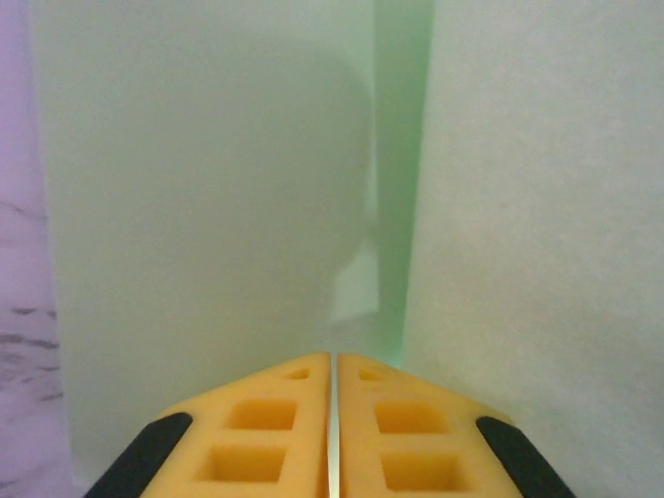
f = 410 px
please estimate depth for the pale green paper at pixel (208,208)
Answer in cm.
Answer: ~6.9 centimetres.
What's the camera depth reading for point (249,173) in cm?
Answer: ~7.2 centimetres.
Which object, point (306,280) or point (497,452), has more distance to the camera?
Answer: Point (306,280).
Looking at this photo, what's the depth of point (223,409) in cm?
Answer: ~6.6 centimetres.
